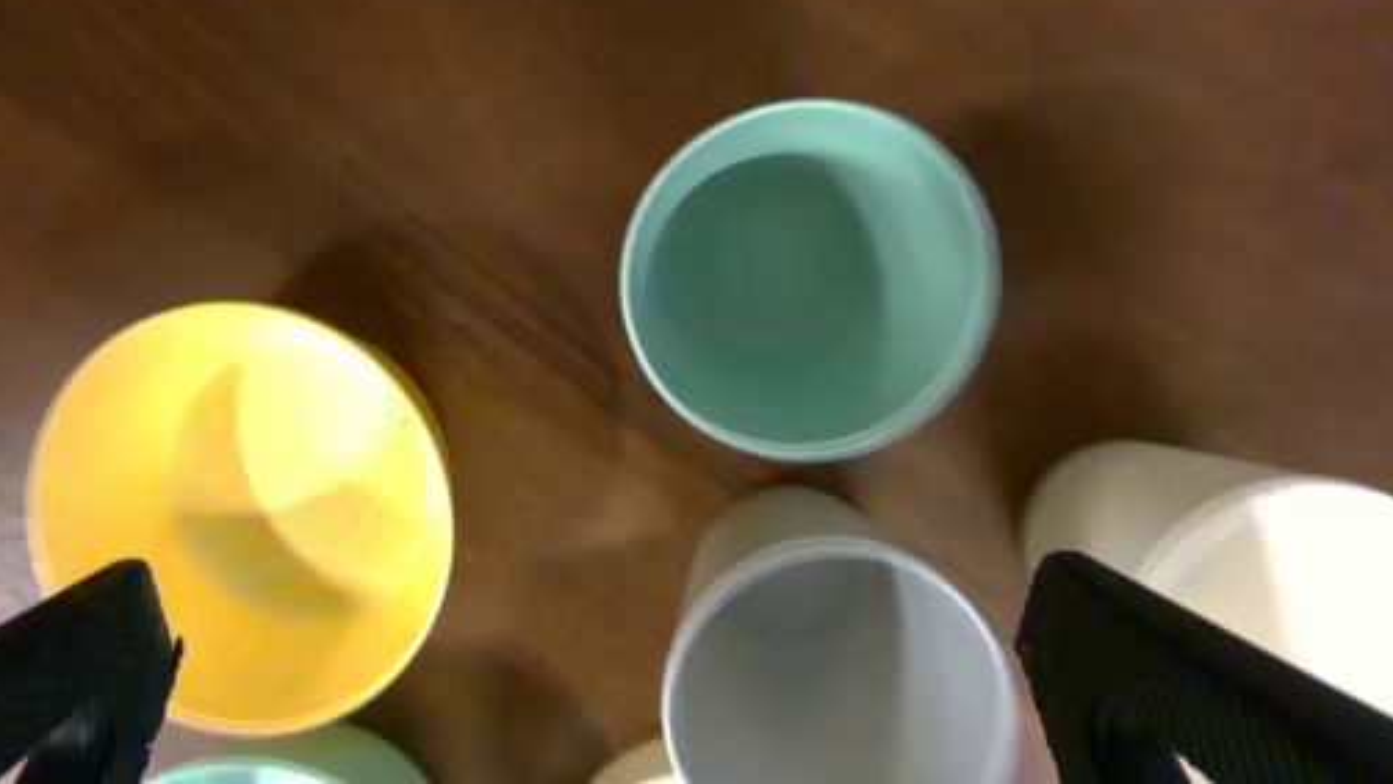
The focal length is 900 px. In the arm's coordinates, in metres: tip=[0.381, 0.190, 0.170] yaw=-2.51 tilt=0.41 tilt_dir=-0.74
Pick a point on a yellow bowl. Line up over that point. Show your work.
Yellow bowl: at (236, 464)
Where the gripper would land: (655, 369)
Offset right in the picture ≈ -0.132 m
Offset up in the picture ≈ -0.033 m
Picture right, in the arm's axes = (cos(yaw), sin(yaw)) = (cos(-2.51), sin(-2.51)) = (-0.807, -0.590)
Picture up, in the arm's axes = (-sin(yaw), cos(yaw)) = (0.590, -0.807)
Move = offset right · picture right + offset up · picture up = -0.132 · (-0.807, -0.590) + (-0.033) · (0.590, -0.807) = (0.087, 0.105) m
Target = tip + move = (0.381, 0.190) + (0.087, 0.105) = (0.468, 0.295) m
Length of the move = √(0.087² + 0.105²) = 0.136 m
Lined up already (within 0.02 m)? 0.136 ≥ 0.02, so no
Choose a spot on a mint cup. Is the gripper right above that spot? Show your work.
Mint cup: at (810, 247)
Where the gripper would land: (655, 369)
Offset right in the picture ≈ 0.045 m
Offset up in the picture ≈ 0.038 m
Picture right, in the arm's axes = (cos(yaw), sin(yaw)) = (cos(-2.51), sin(-2.51)) = (-0.807, -0.590)
Picture up, in the arm's axes = (-sin(yaw), cos(yaw)) = (0.590, -0.807)
Move = offset right · picture right + offset up · picture up = 0.045 · (-0.807, -0.590) + 0.038 · (0.590, -0.807) = (-0.014, -0.057) m
Target = tip + move = (0.381, 0.190) + (-0.014, -0.057) = (0.367, 0.133) m
Length of the move = √((-0.014)² + (-0.057)²) = 0.059 m
Lined up (within 0.02 m)? 0.059 ≥ 0.02, so no
